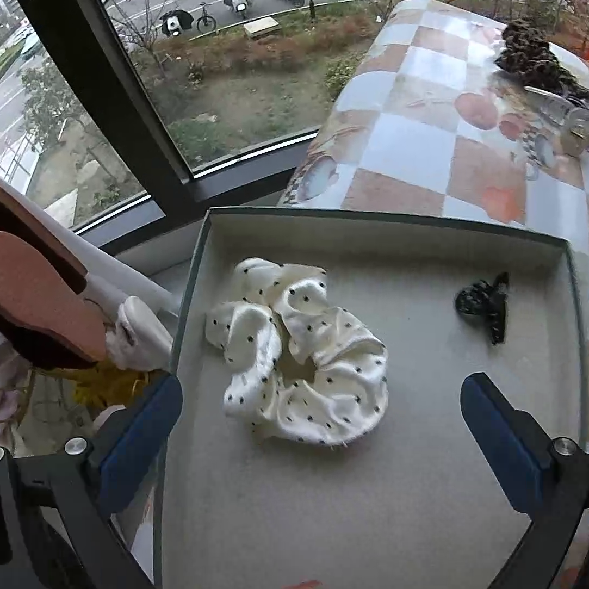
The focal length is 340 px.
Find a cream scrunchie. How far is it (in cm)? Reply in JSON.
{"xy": [273, 300], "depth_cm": 15.6}
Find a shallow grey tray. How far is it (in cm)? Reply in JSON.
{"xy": [403, 519], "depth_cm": 14.0}
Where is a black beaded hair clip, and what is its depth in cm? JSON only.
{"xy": [484, 300], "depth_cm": 16.7}
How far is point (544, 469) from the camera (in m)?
0.055
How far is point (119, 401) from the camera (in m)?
0.626
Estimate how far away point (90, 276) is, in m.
0.523
